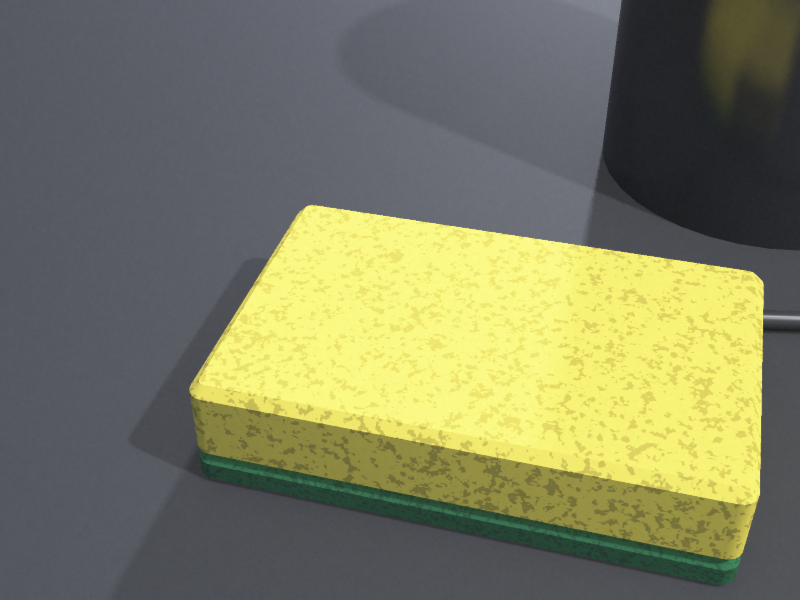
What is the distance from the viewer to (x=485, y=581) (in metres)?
0.199

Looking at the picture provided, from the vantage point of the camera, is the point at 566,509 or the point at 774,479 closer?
the point at 566,509

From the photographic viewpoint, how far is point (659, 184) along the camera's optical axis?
28.9 centimetres

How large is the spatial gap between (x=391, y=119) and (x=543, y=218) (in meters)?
0.068

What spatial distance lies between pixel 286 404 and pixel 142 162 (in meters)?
0.139

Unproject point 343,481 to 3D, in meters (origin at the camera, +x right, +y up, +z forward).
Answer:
(-0.011, -0.035, 0.211)

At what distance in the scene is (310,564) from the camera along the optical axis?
0.664 ft

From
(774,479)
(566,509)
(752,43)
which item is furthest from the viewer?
(752,43)

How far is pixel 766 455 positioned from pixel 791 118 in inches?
3.32

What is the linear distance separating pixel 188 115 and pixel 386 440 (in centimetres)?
17.3

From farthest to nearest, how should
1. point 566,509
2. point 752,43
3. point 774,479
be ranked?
point 752,43
point 774,479
point 566,509

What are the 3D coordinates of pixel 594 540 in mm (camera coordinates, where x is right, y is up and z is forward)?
(35, -44, 200)

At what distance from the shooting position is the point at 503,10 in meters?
0.401

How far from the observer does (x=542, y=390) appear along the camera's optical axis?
204mm

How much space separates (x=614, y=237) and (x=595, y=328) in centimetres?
7.3

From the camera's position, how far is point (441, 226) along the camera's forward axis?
0.247m

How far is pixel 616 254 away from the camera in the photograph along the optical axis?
0.782 feet

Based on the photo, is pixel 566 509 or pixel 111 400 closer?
pixel 566 509

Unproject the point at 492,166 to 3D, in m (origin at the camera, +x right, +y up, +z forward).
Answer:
(0.026, 0.038, 0.314)

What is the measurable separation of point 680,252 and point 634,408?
0.299 feet

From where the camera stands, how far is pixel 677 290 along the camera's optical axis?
8.98 inches

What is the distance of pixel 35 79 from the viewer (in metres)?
0.357
